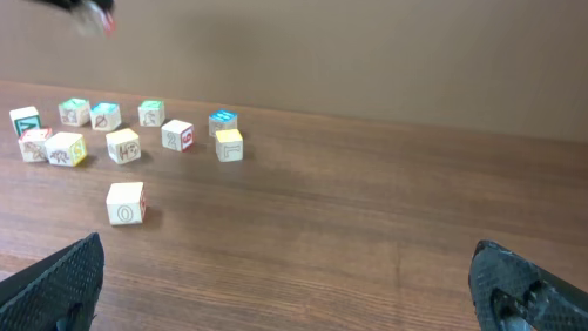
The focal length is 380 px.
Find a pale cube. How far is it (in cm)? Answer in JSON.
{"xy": [124, 200], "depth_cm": 35.9}
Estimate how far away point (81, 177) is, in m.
0.437
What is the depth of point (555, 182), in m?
0.482
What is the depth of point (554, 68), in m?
0.557
